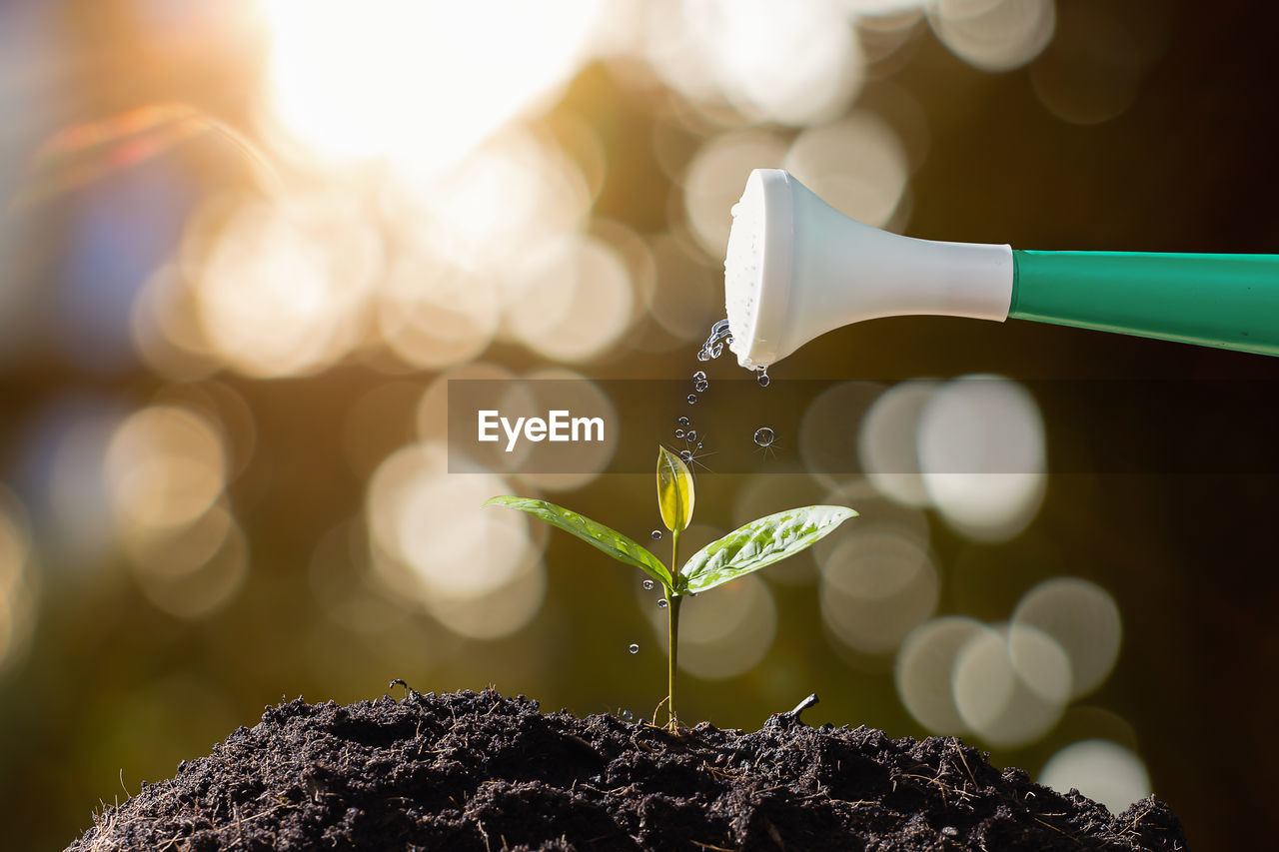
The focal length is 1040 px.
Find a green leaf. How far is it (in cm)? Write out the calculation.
Pixel: (590, 533)
Opposite edges: (493, 497), (669, 572)
Size in pixels = √((669 - 493)² + (572 - 497)²) = 191 px
Real size ≈ 5.2 cm
Depth = focal length · real size / size in pixels = 1040 · 5.2 / 191 = 28.3 cm
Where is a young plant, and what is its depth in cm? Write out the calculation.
Pixel: (702, 561)
Opposite edges: (485, 502), (853, 515)
Size in pixels = √((853 - 485)² + (515 - 502)²) = 368 px
Real size ≈ 10.2 cm
Depth = focal length · real size / size in pixels = 1040 · 10.2 / 368 = 28.8 cm
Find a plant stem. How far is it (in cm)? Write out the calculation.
Pixel: (671, 632)
Opposite edges: (671, 729), (674, 529)
Size in pixels = √((674 - 671)² + (729 - 529)²) = 200 px
Real size ≈ 5.6 cm
Depth = focal length · real size / size in pixels = 1040 · 5.6 / 200 = 29.1 cm
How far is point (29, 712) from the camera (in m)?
0.436
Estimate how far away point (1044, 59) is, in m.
0.421
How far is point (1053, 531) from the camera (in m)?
0.421
